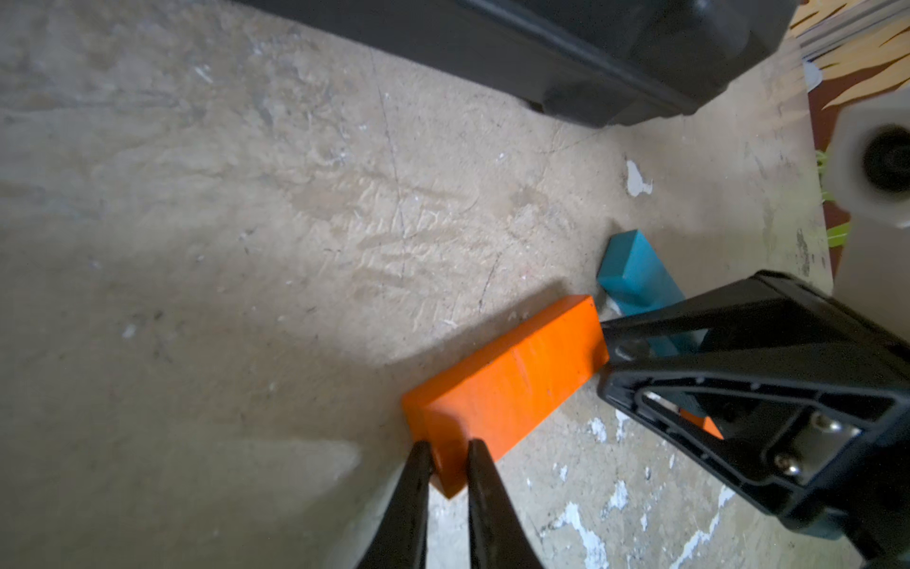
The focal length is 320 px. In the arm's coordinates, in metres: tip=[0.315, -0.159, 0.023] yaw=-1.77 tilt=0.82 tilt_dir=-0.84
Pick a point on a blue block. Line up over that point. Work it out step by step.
Blue block: pixel (634, 277)
Going straight down, the gripper lands at: (453, 460)
Gap right in the picture ≈ 0.103 m
Gap up in the picture ≈ 0.060 m
Picture right, in the arm's axes = (cos(yaw), sin(yaw)) = (cos(-1.77), sin(-1.77)) = (-0.198, -0.980)
Picture up, in the arm's axes = (-sin(yaw), cos(yaw)) = (0.980, -0.198)
Move = gap right · picture right + gap up · picture up = 0.103 · (-0.198, -0.980) + 0.060 · (0.980, -0.198) = (0.038, -0.113) m
Goal = tip + move = (0.315, -0.159) + (0.038, -0.113) = (0.353, -0.272) m
Distance to move = √(0.038² + (-0.113)²) = 0.119 m
Lined up already (within 0.02 m)? 0.119 ≥ 0.02, so no
